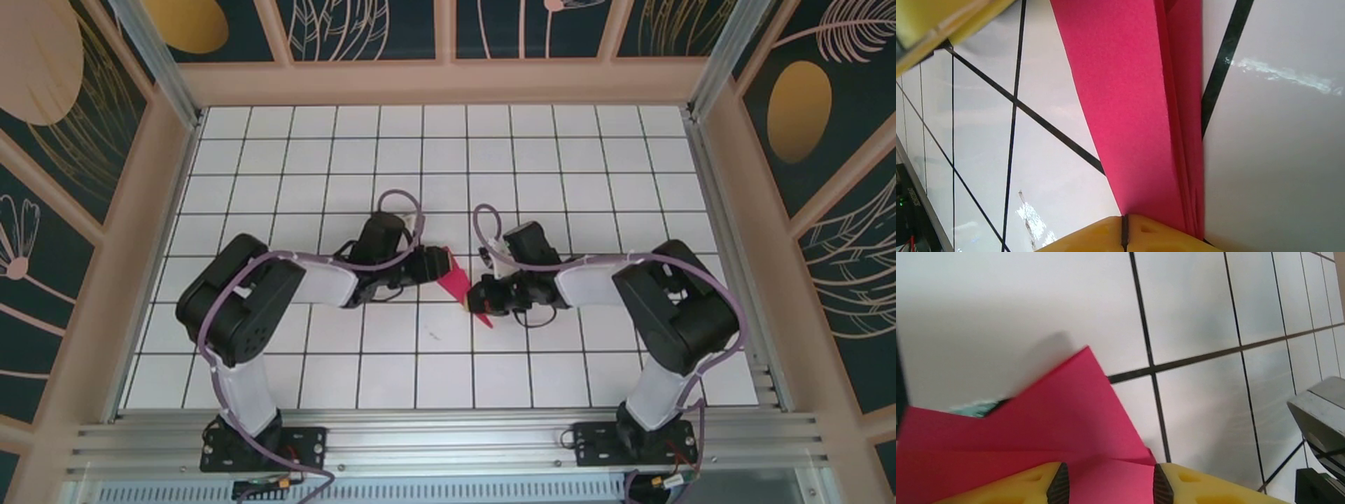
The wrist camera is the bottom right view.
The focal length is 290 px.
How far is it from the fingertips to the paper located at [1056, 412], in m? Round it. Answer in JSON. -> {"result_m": 0.03}
